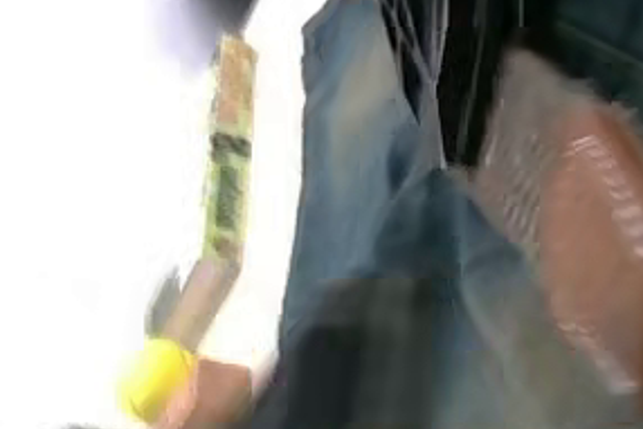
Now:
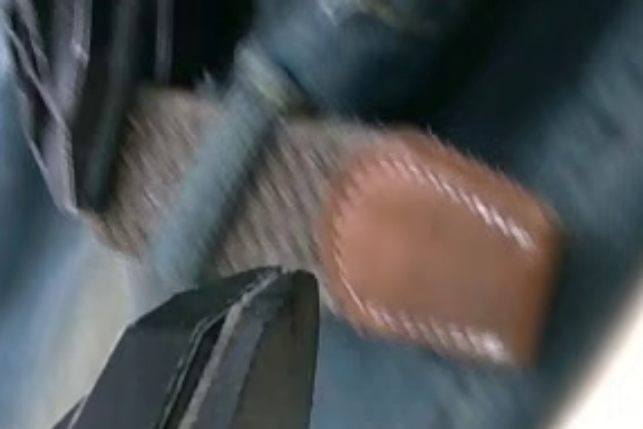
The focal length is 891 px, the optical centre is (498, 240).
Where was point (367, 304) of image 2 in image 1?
moved
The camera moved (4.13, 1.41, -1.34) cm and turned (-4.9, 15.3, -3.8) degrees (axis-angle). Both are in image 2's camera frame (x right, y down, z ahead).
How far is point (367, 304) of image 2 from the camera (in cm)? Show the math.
Same point in image 1: it moved, so can't triangulate
Depth by eye ≈ 14.1 cm
